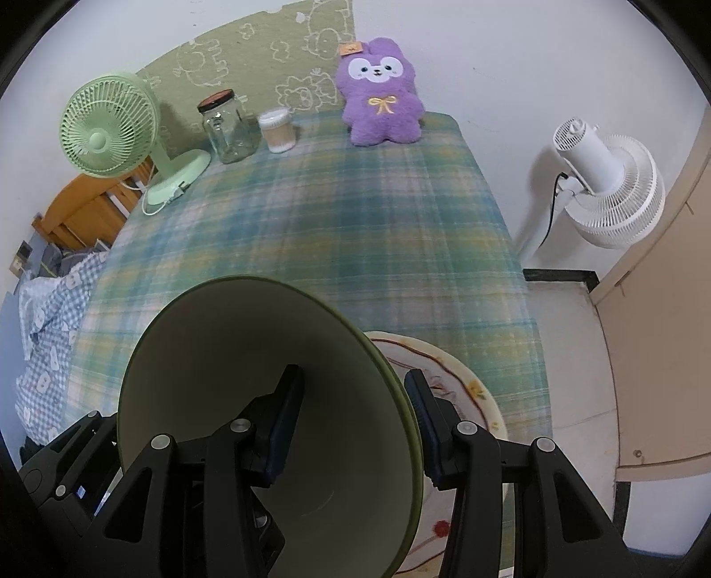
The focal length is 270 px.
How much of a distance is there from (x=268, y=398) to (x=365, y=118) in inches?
16.84

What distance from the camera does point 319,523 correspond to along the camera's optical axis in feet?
0.319

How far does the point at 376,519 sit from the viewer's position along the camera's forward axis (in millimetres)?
77

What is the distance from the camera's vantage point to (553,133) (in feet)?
1.418

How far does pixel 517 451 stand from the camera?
0.067m

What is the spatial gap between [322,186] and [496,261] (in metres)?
0.250

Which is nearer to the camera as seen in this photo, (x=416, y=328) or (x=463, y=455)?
(x=463, y=455)

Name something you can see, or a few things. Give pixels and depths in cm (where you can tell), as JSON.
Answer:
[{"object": "flowered plate", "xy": [467, 400], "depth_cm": 16.5}, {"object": "white fan", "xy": [609, 187]}]

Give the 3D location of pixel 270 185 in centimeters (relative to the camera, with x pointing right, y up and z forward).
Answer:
(-12.7, 18.3, 38.1)

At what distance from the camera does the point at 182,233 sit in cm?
36.6

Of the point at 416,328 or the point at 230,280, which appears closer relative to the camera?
the point at 230,280

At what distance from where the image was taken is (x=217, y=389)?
118 millimetres

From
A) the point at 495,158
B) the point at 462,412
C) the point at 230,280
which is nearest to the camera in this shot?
the point at 230,280

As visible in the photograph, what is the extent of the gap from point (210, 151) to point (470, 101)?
22.87 inches

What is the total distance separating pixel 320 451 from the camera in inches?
4.52

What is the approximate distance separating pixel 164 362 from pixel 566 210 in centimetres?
69.9

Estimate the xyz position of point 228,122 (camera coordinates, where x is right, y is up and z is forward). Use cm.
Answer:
(-21.7, 31.5, 36.2)

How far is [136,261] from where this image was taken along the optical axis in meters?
0.359
